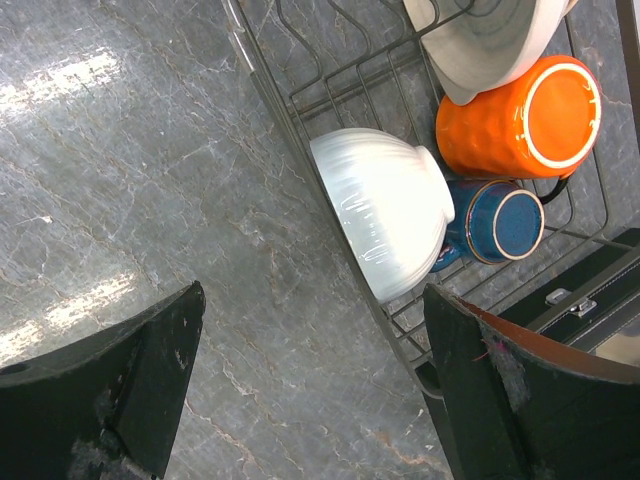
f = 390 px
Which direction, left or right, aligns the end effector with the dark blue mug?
Right
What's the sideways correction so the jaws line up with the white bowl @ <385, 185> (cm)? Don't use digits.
Right by four centimetres
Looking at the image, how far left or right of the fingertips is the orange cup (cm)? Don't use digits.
Right by fifteen centimetres
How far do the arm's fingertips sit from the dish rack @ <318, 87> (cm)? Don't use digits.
Twenty-two centimetres
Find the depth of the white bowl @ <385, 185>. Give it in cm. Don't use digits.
Twenty-one centimetres
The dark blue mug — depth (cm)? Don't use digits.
Twenty-seven centimetres
